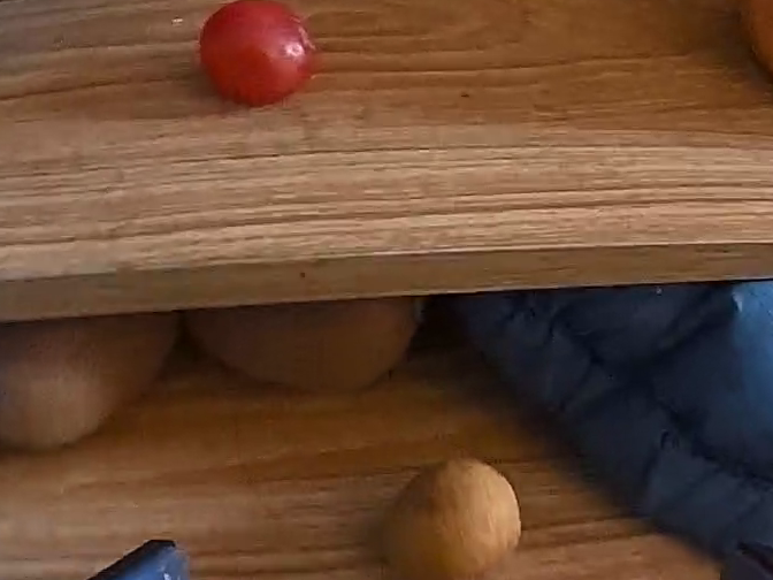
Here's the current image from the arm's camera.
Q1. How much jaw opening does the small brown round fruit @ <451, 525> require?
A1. The true width of the small brown round fruit @ <451, 525> is 3.2 cm.

